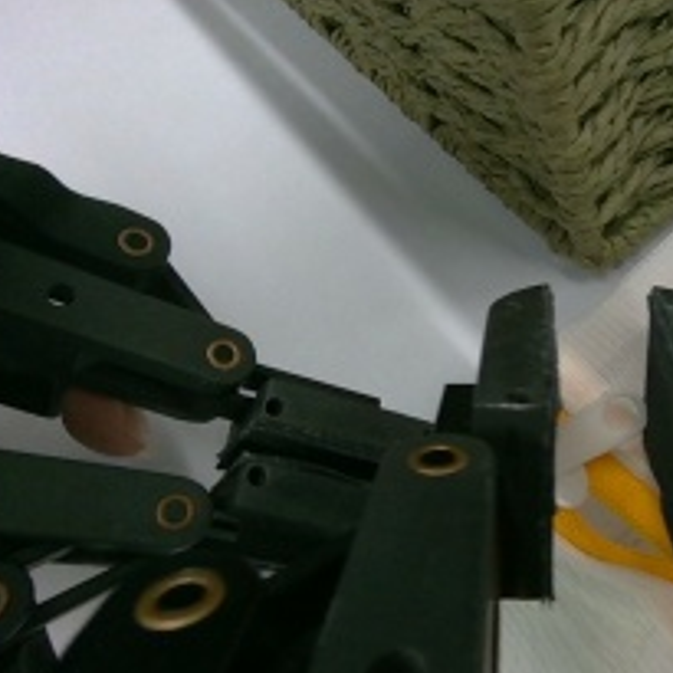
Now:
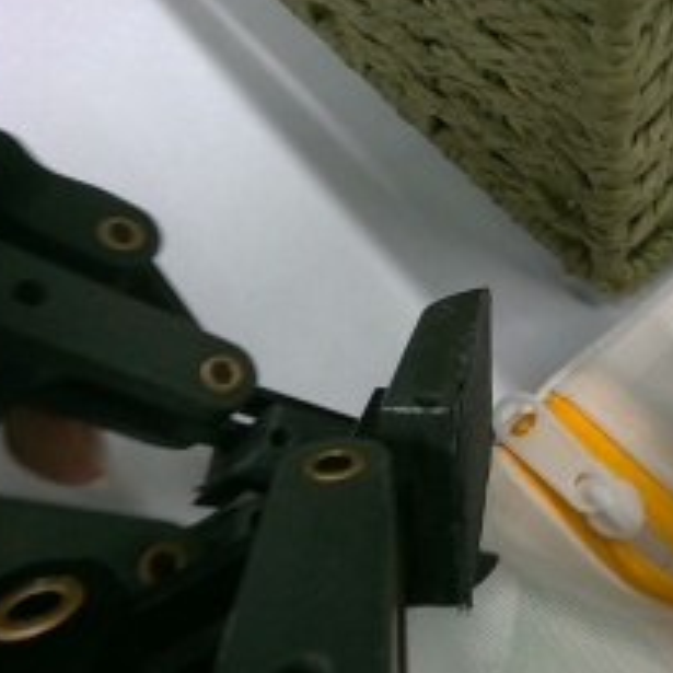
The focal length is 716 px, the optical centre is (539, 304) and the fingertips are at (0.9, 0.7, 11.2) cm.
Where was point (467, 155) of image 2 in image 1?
[461, 148]
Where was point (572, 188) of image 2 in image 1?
[541, 174]
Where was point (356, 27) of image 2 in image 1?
[358, 37]
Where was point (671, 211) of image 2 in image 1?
[642, 188]
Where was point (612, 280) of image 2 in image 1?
[591, 257]
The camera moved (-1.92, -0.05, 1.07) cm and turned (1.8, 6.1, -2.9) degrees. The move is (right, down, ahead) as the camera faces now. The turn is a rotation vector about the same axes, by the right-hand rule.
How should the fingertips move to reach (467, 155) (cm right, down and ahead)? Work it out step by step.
In image 1: (461, 148)
Lens distortion: small
Corrected for the turn = (461, 148) rotated by (-1.8, -6.1, 2.9) degrees = (391, 163)
Parallax in x = 391 − 467 = -76 px
Pixels from centre = 391 − 539 = -148 px
Depth = (focal length × move right − pixels from centre × move ahead) ÷ parallax = (716 × (-1.92) − (-148) × 1.07) ÷ (-76) = (-1374.72 − (-158.36)) ÷ (-76) = -1216.36 ÷ (-76) = 16.0 cm
Right of the camera = (x − centre x) × depth ÷ focal length = (467 − 539) × 16.0 ÷ 716 = -1.6 cm
Down from the camera = (y − centre y) × depth ÷ focal length = (155 − 304) × 16.0 ÷ 716 = -3.3 cm
Offset = (right, down, depth) − fingertips = (-1.6, -3.3, 16.0) − (0.9, 0.7, 11.2) = (-2.5, -4.0, 4.8) cm
Is that point where the fingertips would close? no
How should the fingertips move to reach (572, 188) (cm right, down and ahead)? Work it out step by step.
In image 1: (541, 174)
Lens distortion: small
Corrected for the turn = (541, 174) rotated by (-1.8, -6.1, 2.9) degrees = (471, 195)
Parallax in x = 471 − 572 = -101 px
Pixels from centre = 471 − 539 = -68 px
Depth = (focal length × move right − pixels from centre × move ahead) ÷ parallax = (716 × (-1.92) − (-68) × 1.07) ÷ (-101) = (-1374.72 − (-72.76)) ÷ (-101) = -1301.96 ÷ (-101) = 12.9 cm
Right of the camera = (x − centre x) × depth ÷ focal length = (572 − 539) × 12.9 ÷ 716 = 0.6 cm
Down from the camera = (y − centre y) × depth ÷ focal length = (188 − 304) × 12.9 ÷ 716 = -2.1 cm
Offset = (right, down, depth) − fingertips = (0.6, -2.1, 12.9) − (0.9, 0.7, 11.2) = (-0.3, -2.8, 1.7) cm
Is that point where the fingertips would close? no
